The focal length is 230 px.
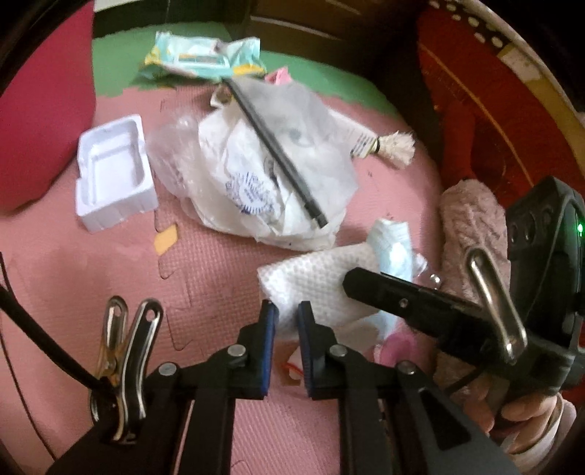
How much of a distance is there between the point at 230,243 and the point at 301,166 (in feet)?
0.29

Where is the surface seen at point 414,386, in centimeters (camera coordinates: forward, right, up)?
(5.5, 4.4, -4.6)

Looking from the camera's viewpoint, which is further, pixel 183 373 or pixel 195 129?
pixel 195 129

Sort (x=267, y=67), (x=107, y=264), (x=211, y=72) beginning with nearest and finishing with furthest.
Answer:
(x=107, y=264), (x=211, y=72), (x=267, y=67)

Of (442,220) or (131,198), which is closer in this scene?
(131,198)

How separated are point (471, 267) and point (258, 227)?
260 millimetres

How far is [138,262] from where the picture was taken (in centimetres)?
15.6

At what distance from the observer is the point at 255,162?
15.7 centimetres

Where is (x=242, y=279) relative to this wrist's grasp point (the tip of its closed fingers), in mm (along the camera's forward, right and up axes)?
(50, -33, 10)

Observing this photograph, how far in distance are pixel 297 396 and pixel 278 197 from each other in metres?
0.16

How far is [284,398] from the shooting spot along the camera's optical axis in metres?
0.15

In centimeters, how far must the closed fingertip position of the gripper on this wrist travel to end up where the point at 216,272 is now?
7.2

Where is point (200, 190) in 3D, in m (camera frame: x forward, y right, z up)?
(0.156, -0.062, 0.044)

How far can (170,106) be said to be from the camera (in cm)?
22.5

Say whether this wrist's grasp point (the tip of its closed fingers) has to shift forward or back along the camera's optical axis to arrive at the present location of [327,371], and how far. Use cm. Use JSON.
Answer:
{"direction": "back", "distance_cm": 6.0}

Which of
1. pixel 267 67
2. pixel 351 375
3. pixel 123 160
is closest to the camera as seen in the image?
pixel 351 375

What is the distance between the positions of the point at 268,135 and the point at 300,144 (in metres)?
0.03

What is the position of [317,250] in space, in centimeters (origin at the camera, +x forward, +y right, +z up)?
(19.1, 2.9, -0.1)

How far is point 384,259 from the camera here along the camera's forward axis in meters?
0.19

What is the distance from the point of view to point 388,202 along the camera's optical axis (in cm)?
28.3

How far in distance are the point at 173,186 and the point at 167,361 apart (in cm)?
13.6

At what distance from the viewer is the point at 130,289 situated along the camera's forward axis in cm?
14.6

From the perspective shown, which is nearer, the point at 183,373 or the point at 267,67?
the point at 183,373

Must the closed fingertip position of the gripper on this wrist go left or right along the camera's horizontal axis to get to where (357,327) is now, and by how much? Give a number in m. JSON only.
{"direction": "right", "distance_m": 0.055}

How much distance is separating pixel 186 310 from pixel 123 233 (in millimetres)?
88

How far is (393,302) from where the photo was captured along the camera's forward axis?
10.6 centimetres

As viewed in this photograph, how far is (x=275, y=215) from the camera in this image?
0.15 m
